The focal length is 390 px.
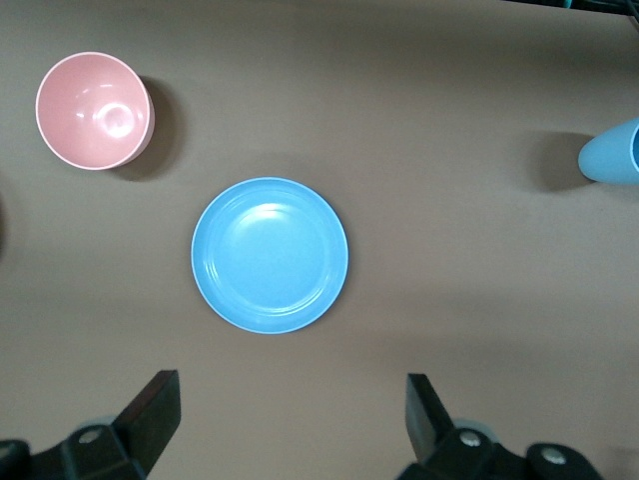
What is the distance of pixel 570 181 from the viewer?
19.64 inches

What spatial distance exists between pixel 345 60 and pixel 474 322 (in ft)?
1.25

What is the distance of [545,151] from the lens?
49.7cm

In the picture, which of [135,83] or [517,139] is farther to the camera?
[517,139]

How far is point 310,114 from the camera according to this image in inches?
19.63

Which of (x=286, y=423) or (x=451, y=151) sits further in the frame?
(x=286, y=423)

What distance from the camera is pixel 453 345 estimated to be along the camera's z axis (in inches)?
20.39

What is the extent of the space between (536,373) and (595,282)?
0.14 meters

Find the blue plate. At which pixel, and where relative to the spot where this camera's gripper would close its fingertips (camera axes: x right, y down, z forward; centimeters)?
(271, 255), offset (-5.6, -4.2, 34.3)

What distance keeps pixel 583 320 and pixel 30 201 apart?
2.488ft

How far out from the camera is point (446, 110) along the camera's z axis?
0.49 metres

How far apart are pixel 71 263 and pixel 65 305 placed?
0.06 metres

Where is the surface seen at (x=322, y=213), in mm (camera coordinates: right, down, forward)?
(1, -36, 497)

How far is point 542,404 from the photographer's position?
522 mm

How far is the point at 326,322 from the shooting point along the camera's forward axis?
20.43 inches

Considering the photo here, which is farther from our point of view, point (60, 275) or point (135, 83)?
point (60, 275)

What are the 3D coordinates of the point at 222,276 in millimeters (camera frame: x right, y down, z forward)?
(-131, 46, 506)

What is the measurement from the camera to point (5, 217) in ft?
1.69
